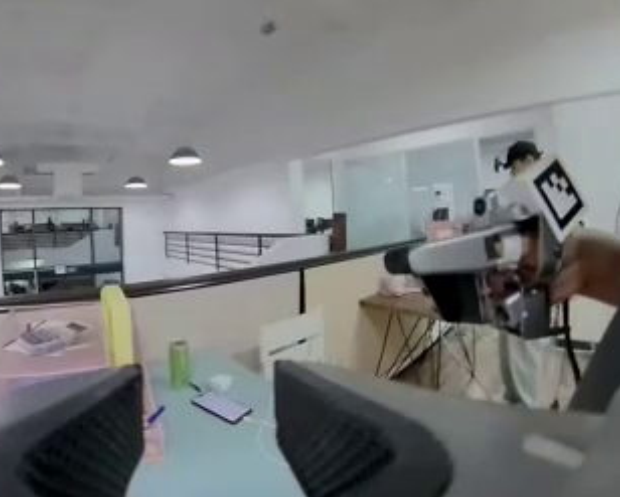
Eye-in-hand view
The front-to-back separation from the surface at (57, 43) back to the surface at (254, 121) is 2.5 m.
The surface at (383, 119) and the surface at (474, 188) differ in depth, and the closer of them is the surface at (383, 119).
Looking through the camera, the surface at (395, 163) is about 5.5 m away.
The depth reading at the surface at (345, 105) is 3.8 m.
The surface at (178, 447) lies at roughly 0.6 m from the camera.
